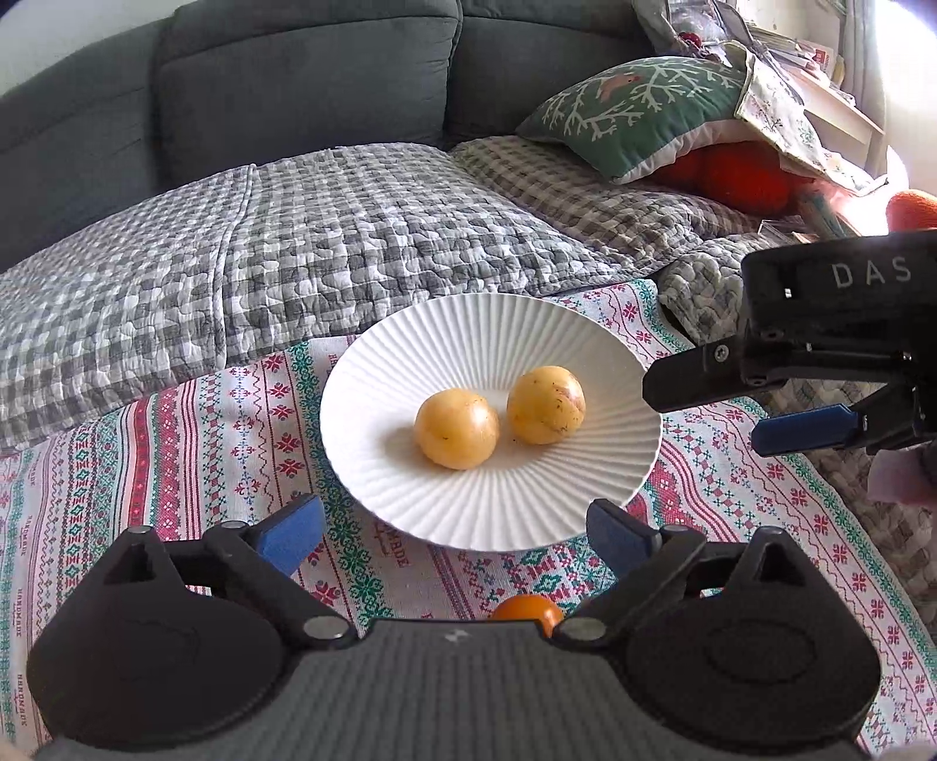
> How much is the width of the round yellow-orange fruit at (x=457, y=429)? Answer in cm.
approx. 4.8 centimeters
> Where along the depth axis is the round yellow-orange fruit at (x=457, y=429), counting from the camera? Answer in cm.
approx. 24.2 centimeters
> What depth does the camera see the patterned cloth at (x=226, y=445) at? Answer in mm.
approx. 272 millimeters
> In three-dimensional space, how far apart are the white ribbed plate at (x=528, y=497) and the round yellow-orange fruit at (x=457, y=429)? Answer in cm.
approx. 5.5 centimeters
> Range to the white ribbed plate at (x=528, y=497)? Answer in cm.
approx. 23.5 centimeters
